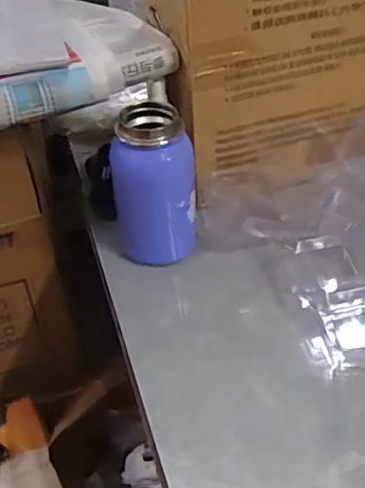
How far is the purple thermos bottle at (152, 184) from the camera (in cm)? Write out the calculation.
Edge pixels: (147, 101), (160, 266)
Real size ≈ 15.2 cm
Size in the image = √((160 − 147)² + (266 − 101)²) = 166 px
Focal length ≈ 600 px
Depth = focal length × real size ÷ size in the image = 600 × 15.2 ÷ 166 = 54.9 cm
